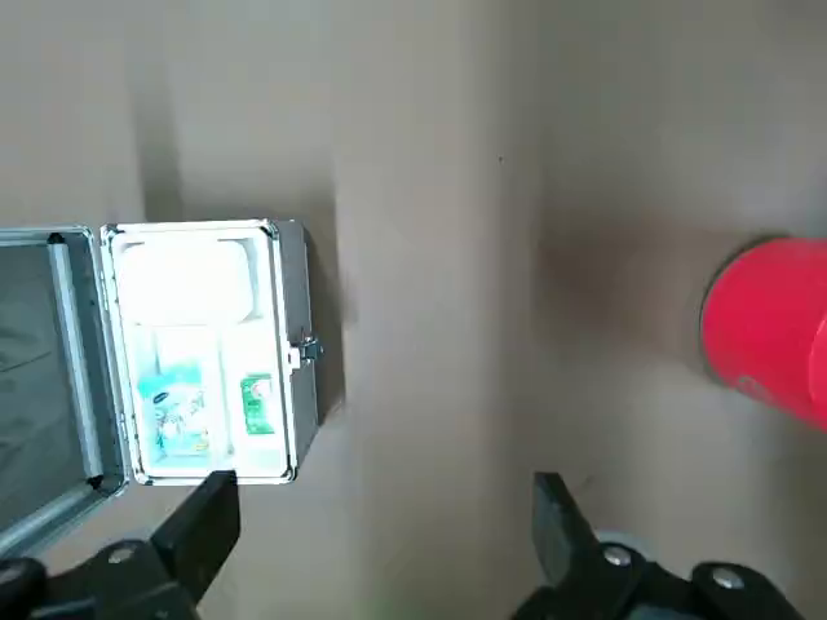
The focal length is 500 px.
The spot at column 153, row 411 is 98 mm above the table.
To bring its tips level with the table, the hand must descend 420 mm.
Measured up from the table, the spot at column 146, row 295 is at 113 mm.
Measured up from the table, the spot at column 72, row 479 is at 148 mm.
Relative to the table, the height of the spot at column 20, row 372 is 180 mm.
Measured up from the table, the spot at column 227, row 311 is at 113 mm.
